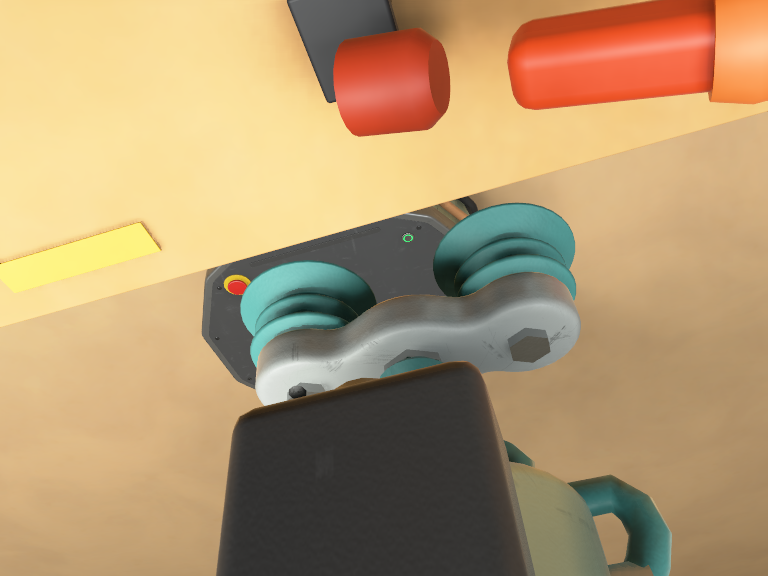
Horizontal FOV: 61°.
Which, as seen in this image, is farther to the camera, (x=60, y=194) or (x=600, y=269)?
(x=600, y=269)

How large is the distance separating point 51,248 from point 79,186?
0.05 metres

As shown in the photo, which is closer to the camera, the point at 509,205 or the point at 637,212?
the point at 509,205

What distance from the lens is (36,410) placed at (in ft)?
5.72

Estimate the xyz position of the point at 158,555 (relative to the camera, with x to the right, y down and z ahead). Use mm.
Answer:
(-828, 982, 2391)

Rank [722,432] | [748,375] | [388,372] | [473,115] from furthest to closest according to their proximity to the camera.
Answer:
[722,432] > [748,375] > [473,115] > [388,372]

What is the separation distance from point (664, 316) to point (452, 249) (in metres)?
1.67

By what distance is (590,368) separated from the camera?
5.856ft

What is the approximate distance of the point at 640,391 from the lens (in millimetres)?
1878

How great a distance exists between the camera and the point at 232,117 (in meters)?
0.33

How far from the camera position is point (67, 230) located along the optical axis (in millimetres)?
373

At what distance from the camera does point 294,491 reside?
7.0 cm

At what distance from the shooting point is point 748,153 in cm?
132.1

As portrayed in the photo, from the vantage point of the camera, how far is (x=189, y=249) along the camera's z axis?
0.39 meters

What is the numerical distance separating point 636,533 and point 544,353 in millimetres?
41

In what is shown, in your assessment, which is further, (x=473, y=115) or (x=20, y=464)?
(x=20, y=464)

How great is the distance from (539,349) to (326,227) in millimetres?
265

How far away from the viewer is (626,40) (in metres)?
0.20

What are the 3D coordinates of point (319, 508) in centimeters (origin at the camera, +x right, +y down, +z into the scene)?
(-0.7, 2.3, 6.8)

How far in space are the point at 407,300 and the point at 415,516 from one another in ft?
0.23

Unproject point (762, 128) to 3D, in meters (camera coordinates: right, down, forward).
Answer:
(0.745, -0.314, 1.281)

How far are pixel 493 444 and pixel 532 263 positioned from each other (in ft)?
0.23

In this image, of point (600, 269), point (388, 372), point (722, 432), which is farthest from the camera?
point (722, 432)
